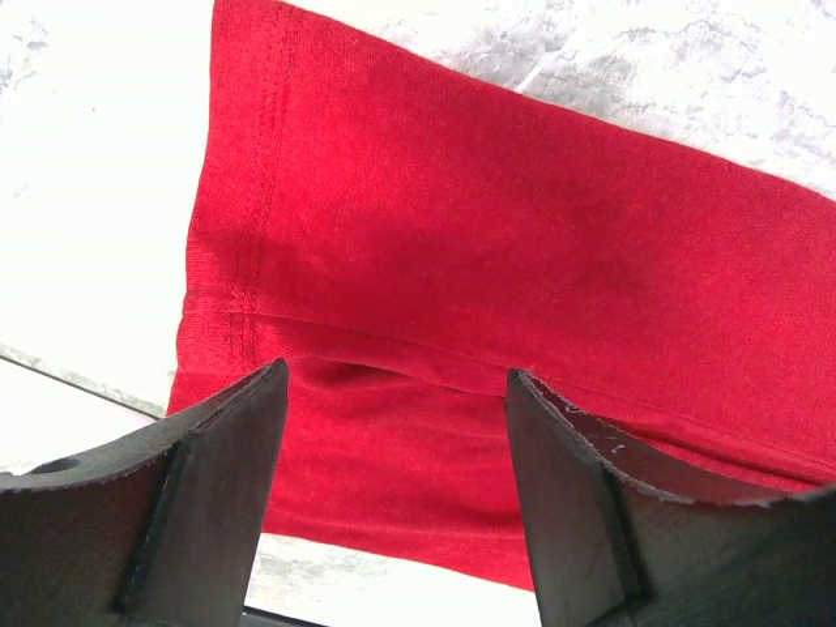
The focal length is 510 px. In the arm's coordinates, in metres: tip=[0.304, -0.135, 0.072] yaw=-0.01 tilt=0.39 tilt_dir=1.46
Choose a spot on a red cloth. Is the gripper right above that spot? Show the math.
Red cloth: at (413, 229)
Going straight down, the gripper lands at: (396, 291)
Error right in the picture ≈ 0.007 m
Error up in the picture ≈ 0.025 m
Picture right, in the arm's axes = (cos(yaw), sin(yaw)) = (cos(-0.01), sin(-0.01)) = (1.000, -0.010)
Picture up, in the arm's axes = (-sin(yaw), cos(yaw)) = (0.010, 1.000)
Move = error right × picture right + error up × picture up = 0.007 × (1.000, -0.010) + 0.025 × (0.010, 1.000) = (0.007, 0.025) m
New position = tip + move = (0.304, -0.135) + (0.007, 0.025) = (0.311, -0.110) m
Distance to move = √(0.007² + 0.025²) = 0.026 m
Lined up (within 0.02 m)? 0.026 ≥ 0.02, so no
